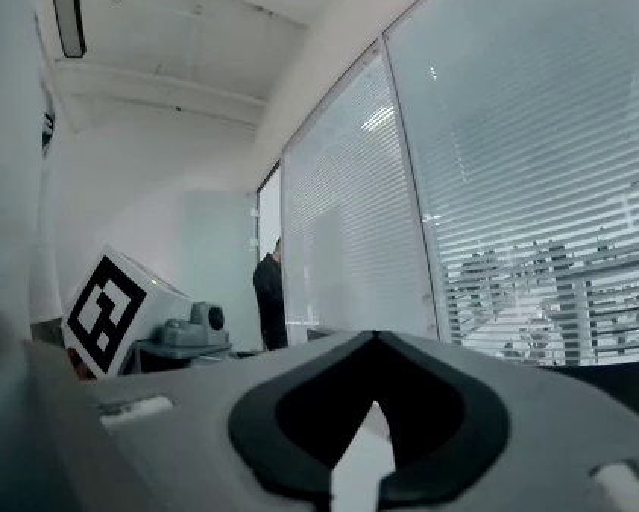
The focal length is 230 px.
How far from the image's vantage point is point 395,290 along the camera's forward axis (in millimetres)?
750

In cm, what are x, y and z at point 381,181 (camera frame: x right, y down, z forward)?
(22.3, -27.2, 78.7)

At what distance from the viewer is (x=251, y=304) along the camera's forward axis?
2.40 m

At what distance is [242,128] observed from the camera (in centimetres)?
266.6

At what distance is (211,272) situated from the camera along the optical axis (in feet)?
7.56

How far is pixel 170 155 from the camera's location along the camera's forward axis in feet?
7.51

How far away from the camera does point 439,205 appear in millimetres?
577

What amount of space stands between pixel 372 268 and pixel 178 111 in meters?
3.00

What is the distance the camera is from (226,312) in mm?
2299

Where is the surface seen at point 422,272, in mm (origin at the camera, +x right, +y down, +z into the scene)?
(301, 57, 638)

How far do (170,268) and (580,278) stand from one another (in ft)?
8.87

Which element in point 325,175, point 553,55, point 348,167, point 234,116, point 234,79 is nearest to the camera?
point 553,55

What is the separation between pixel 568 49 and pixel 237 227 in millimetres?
2698

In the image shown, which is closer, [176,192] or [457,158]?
[457,158]

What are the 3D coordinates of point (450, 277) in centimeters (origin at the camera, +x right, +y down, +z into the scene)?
(35.0, 6.9, 56.4)

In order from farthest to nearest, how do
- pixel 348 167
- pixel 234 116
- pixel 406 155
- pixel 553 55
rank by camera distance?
pixel 234 116 > pixel 348 167 > pixel 406 155 > pixel 553 55

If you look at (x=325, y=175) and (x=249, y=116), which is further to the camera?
(x=249, y=116)

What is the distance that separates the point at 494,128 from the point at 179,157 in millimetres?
2876

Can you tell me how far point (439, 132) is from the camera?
550 mm

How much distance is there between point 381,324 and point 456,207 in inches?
19.46

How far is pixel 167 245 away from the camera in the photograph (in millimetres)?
2180

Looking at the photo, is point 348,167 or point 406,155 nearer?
point 406,155

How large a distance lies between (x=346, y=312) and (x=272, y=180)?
1546 millimetres
